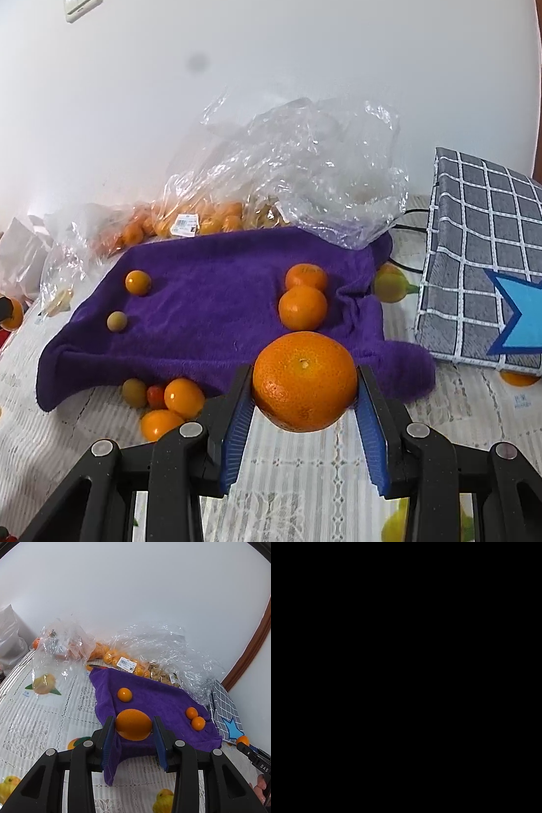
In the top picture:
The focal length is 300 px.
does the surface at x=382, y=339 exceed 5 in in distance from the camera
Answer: Yep.
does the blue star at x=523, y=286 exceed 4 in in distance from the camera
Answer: Yep.
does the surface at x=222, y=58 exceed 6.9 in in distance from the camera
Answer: Yep.
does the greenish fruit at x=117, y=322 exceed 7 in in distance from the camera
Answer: Yep.
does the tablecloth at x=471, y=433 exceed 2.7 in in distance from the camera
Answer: Yep.
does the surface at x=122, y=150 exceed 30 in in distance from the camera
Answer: Nope.
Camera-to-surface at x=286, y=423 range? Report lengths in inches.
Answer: Roughly 3.8 in.
